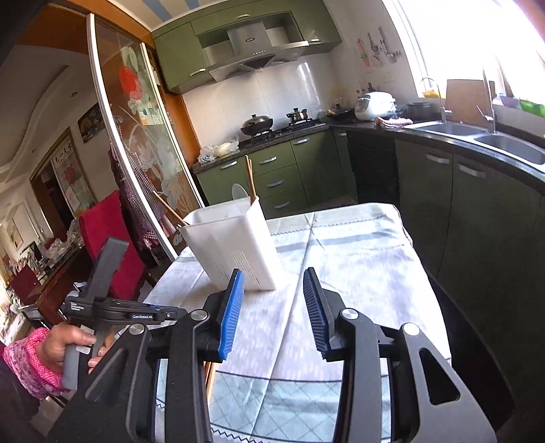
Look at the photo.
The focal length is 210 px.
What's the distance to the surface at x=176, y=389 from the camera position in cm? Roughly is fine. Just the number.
4
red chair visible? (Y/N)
Y
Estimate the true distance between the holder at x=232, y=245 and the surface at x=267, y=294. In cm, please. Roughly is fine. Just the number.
11
